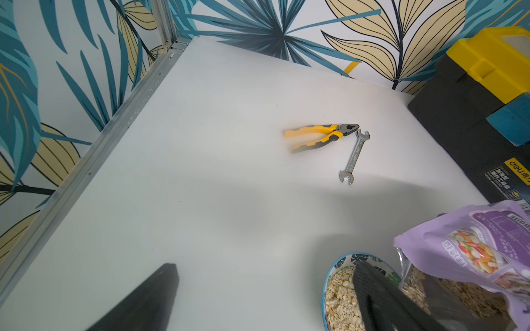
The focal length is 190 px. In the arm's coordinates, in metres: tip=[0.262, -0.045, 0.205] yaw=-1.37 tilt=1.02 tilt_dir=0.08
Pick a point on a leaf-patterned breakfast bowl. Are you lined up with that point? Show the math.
Leaf-patterned breakfast bowl: at (350, 259)
Where the gripper would land, going straight down: (239, 277)
Error right in the image ≈ 0.143 m
Error up in the image ≈ 0.020 m
Image right, in the arm's axes = (cos(yaw), sin(yaw)) = (cos(-1.37), sin(-1.37)) = (0.199, -0.980)
Image up, in the arm's axes = (-sin(yaw), cos(yaw)) = (0.980, 0.199)
Move = error right × image right + error up × image up = 0.143 × (0.199, -0.980) + 0.020 × (0.980, 0.199) = (0.048, -0.136) m
New position = tip + move = (0.262, -0.045) + (0.048, -0.136) = (0.310, -0.181) m
Length of the move = √(0.048² + (-0.136)²) = 0.144 m
Lined up (within 0.02 m)? 0.144 ≥ 0.02, so no
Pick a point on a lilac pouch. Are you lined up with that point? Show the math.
Lilac pouch: at (472, 245)
Where the gripper would land, going straight down: (239, 277)
Error right in the image ≈ 0.197 m
Error up in the image ≈ 0.021 m
Image right, in the arm's axes = (cos(yaw), sin(yaw)) = (cos(-1.37), sin(-1.37)) = (0.199, -0.980)
Image up, in the arm's axes = (-sin(yaw), cos(yaw)) = (0.980, 0.199)
Move = error right × image right + error up × image up = 0.197 × (0.199, -0.980) + 0.021 × (0.980, 0.199) = (0.060, -0.189) m
New position = tip + move = (0.262, -0.045) + (0.060, -0.189) = (0.322, -0.234) m
Length of the move = √(0.060² + (-0.189)²) = 0.198 m
Lined up (within 0.02 m)? 0.198 ≥ 0.02, so no
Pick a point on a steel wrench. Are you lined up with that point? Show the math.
Steel wrench: at (363, 137)
Where the gripper would land, going straight down: (239, 277)
Error right in the image ≈ 0.258 m
Error up in the image ≈ 0.257 m
Image right, in the arm's axes = (cos(yaw), sin(yaw)) = (cos(-1.37), sin(-1.37)) = (0.199, -0.980)
Image up, in the arm's axes = (-sin(yaw), cos(yaw)) = (0.980, 0.199)
Move = error right × image right + error up × image up = 0.258 × (0.199, -0.980) + 0.257 × (0.980, 0.199) = (0.303, -0.202) m
New position = tip + move = (0.262, -0.045) + (0.303, -0.202) = (0.565, -0.247) m
Length of the move = √(0.303² + (-0.202)²) = 0.364 m
Lined up (within 0.02 m)? 0.364 ≥ 0.02, so no
